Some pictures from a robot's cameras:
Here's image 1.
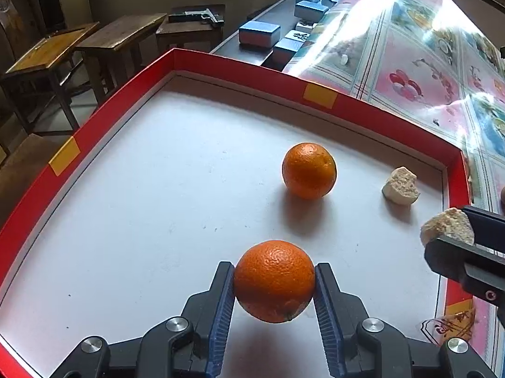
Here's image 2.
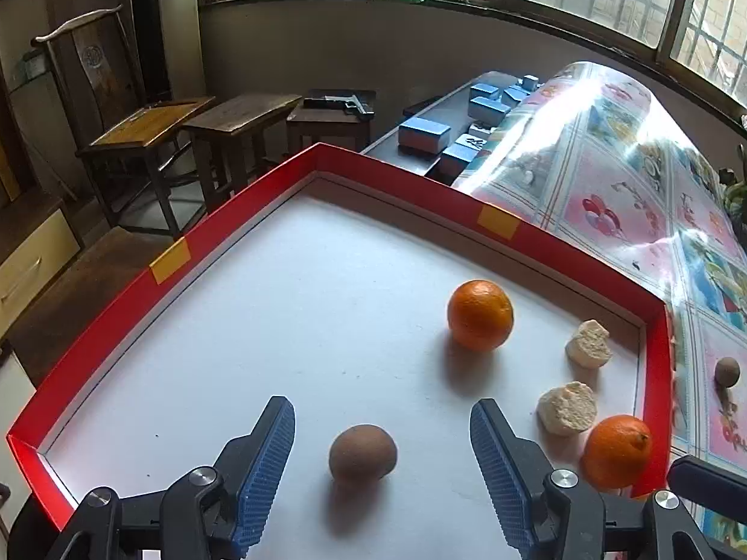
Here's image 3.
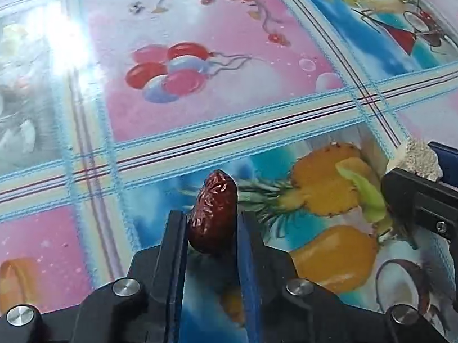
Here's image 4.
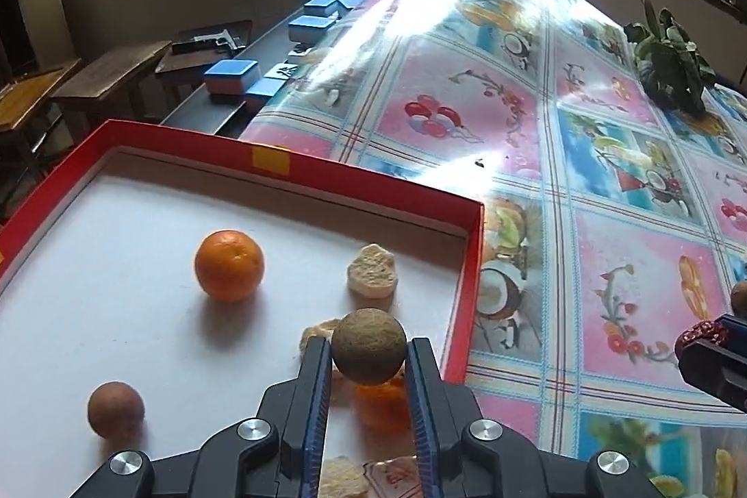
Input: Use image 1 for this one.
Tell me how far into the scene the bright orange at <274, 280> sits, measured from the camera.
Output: The distance from the camera to the bright orange at <274, 280> is 10.2 cm.
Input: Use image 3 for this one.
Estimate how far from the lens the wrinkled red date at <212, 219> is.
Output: The wrinkled red date at <212, 219> sits 11.8 cm from the camera.
